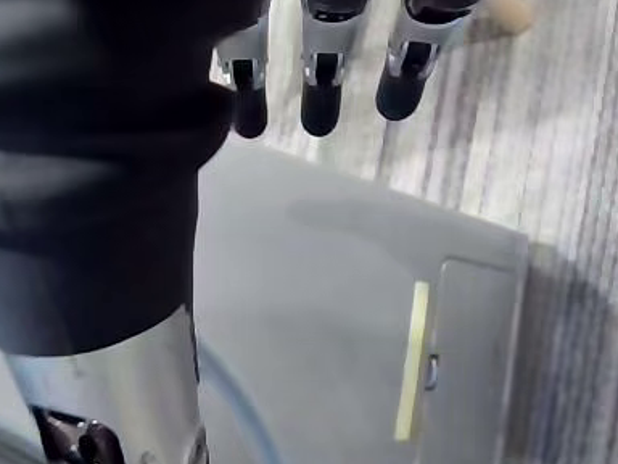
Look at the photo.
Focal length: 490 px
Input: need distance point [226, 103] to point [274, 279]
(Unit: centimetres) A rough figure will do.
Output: 19 cm
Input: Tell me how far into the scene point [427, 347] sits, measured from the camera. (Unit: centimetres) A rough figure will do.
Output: 33 cm
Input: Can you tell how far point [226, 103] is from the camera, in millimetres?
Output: 60 mm
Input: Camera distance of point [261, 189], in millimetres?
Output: 244 mm
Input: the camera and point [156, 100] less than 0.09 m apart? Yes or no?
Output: Yes
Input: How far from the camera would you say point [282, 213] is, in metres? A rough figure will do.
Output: 0.25 m
